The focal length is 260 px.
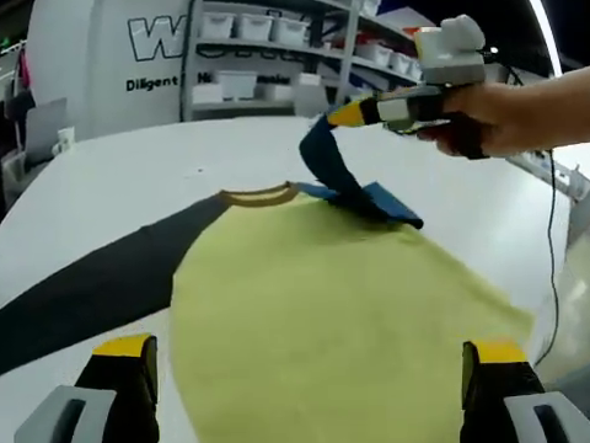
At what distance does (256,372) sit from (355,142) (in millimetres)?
831

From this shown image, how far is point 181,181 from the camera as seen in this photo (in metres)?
0.448

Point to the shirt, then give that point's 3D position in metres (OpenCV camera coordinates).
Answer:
(321, 327), at (0.022, 0.093, 0.215)

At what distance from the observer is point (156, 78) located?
2.006 meters

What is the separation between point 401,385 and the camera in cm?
16.5

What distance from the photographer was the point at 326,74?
2868 mm

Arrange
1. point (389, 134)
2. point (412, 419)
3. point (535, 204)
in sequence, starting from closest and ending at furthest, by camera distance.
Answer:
point (412, 419) < point (535, 204) < point (389, 134)

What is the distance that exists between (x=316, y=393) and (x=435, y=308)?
16.0 centimetres

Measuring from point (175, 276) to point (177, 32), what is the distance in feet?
8.860

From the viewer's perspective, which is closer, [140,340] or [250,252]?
[140,340]

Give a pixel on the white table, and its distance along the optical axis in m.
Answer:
(137, 167), 0.500 m

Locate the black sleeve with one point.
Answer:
[87, 297]

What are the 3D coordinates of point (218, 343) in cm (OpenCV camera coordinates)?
(-6.4, 9.9, 19.0)

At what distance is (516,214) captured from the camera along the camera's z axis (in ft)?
1.663

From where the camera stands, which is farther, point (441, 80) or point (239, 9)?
point (239, 9)

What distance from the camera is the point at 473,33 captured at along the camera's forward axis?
0.155m

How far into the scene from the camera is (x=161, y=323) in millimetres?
198

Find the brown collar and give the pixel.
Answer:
[257, 195]

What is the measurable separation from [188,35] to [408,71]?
8.743ft

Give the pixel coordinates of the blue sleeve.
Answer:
[339, 174]

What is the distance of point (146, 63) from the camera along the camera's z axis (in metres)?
1.871

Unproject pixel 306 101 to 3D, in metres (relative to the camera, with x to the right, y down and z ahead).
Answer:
(0.092, -1.088, 2.193)
